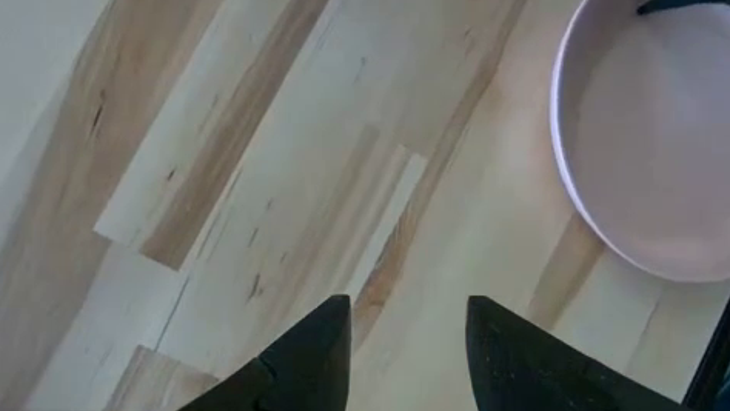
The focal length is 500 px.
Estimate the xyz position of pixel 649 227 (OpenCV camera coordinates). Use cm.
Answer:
(17.6, 1.3, 30.5)

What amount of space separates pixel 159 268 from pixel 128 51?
0.346ft

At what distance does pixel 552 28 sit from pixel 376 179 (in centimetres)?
13.9

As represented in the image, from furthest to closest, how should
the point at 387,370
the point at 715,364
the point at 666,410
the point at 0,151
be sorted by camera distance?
the point at 715,364 → the point at 387,370 → the point at 0,151 → the point at 666,410

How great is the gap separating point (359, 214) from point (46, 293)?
155 mm

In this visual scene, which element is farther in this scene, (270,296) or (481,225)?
(481,225)

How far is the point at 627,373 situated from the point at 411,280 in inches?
6.21

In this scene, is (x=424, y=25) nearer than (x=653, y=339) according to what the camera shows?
Yes

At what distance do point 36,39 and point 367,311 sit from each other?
0.677ft

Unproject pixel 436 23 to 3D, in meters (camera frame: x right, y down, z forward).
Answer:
(0.039, -0.100, 0.279)

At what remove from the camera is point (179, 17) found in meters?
0.248

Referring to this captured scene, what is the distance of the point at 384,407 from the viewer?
0.269 meters

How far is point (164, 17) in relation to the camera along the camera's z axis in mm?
247

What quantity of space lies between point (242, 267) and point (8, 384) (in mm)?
119

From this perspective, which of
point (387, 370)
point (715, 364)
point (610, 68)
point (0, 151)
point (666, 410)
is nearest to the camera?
point (666, 410)

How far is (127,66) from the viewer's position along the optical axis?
242mm

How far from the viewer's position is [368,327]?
26.8 centimetres

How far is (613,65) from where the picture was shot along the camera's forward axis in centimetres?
30.1

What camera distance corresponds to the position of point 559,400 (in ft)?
0.211

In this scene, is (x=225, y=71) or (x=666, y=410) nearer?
(x=666, y=410)

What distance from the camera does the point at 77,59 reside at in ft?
0.779

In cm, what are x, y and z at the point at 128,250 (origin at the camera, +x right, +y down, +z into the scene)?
(-11.5, 2.2, 24.1)

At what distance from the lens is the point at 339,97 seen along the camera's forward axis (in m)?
0.266
